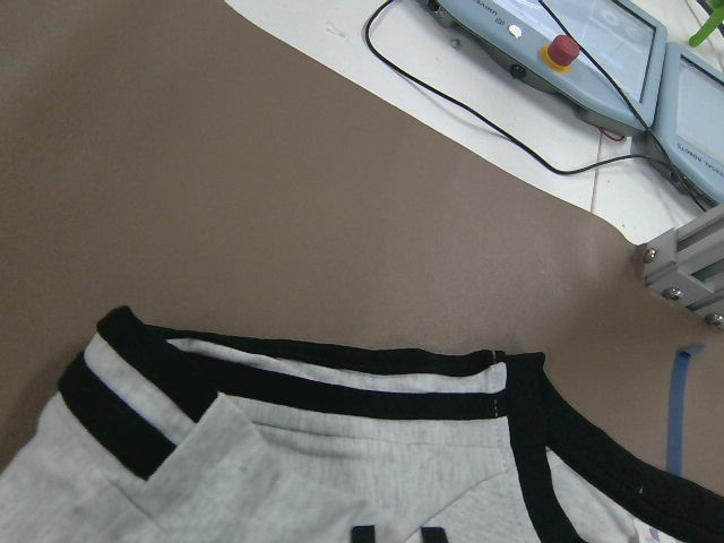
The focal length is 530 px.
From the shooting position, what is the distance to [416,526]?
0.673ft

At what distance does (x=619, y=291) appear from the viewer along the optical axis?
0.307 metres

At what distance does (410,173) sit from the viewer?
0.289m

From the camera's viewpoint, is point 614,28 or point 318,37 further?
point 614,28

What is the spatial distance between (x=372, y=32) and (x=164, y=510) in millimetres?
456

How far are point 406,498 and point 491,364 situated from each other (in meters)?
0.072

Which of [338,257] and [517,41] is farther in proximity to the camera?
[517,41]

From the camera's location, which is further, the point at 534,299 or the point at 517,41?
the point at 517,41

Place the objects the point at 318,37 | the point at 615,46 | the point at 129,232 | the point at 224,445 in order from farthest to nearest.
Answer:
the point at 615,46
the point at 318,37
the point at 129,232
the point at 224,445

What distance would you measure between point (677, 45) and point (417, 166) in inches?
21.36

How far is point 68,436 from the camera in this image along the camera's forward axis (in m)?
0.163

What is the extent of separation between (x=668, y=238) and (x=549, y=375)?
11.9 centimetres

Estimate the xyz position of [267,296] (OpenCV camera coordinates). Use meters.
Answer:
(-0.041, 0.010, 0.227)

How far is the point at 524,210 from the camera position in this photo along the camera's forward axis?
0.308 metres

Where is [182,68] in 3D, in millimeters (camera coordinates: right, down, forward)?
(-90, -104, 264)

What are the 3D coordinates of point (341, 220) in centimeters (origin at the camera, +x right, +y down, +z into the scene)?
(-1.1, -2.7, 25.9)

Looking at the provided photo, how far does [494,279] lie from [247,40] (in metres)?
0.187

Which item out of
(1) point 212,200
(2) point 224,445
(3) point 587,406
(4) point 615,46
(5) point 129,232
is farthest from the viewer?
(4) point 615,46

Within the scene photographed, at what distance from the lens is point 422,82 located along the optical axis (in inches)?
19.41

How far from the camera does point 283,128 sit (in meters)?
0.270

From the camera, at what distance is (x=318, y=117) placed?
0.283 meters

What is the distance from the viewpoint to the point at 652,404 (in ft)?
0.915

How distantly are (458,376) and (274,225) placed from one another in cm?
10.8
